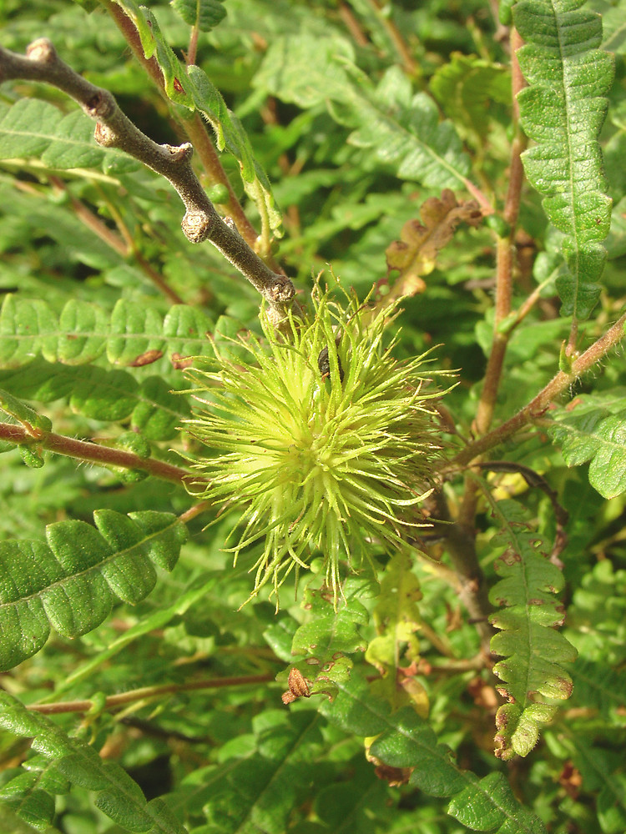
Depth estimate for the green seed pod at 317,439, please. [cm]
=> Its depth is about 10cm.
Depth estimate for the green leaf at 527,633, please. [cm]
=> Its depth is about 10cm.
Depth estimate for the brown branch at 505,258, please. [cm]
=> Its depth is about 12cm.
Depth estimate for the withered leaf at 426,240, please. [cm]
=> Its depth is about 12cm.
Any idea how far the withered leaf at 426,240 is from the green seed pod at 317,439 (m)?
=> Close to 0.03m.
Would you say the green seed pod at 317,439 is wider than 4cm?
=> no
